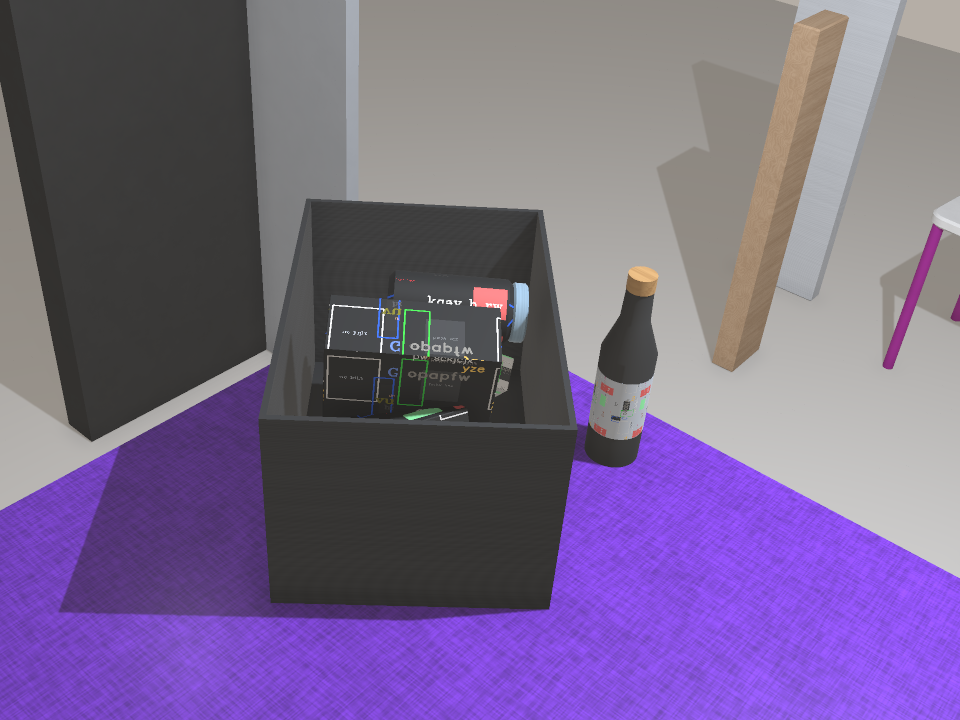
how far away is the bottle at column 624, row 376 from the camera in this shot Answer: 43.7 inches
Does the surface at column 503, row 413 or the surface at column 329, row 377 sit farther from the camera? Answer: the surface at column 503, row 413
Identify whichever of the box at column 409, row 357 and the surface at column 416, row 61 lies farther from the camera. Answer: the surface at column 416, row 61
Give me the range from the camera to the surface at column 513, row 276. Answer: 48.6 inches
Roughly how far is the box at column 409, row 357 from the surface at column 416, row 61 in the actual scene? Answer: 145.5 inches
